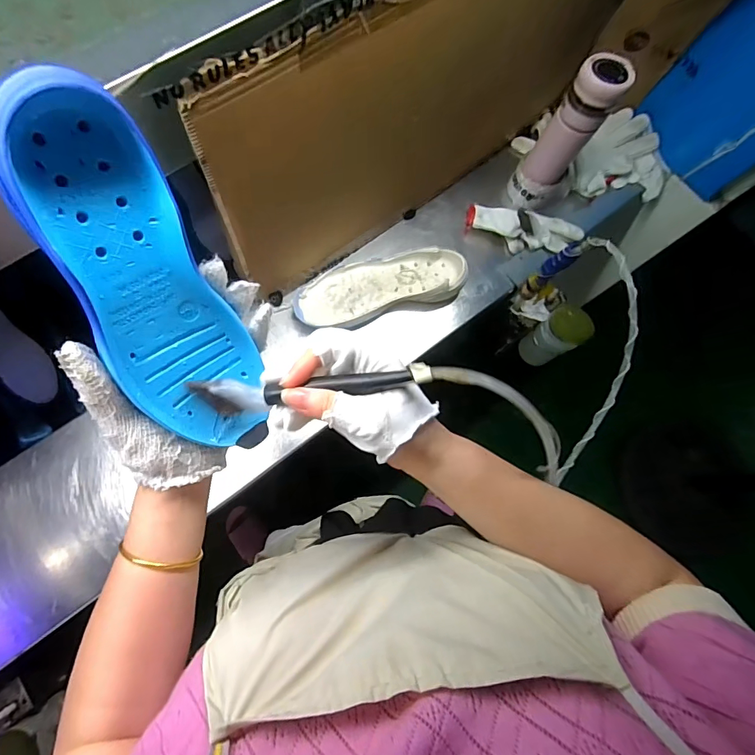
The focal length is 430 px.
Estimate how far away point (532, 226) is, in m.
0.720
